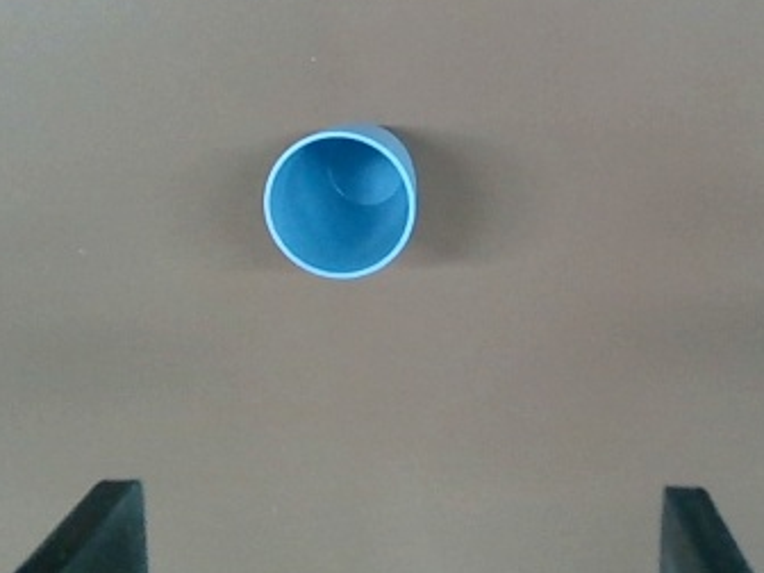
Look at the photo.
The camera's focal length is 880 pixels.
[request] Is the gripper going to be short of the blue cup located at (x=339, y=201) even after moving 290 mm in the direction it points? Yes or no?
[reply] Yes.
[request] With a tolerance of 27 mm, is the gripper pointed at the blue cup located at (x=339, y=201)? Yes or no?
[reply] No.
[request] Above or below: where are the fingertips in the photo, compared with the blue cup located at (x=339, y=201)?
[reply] Below.
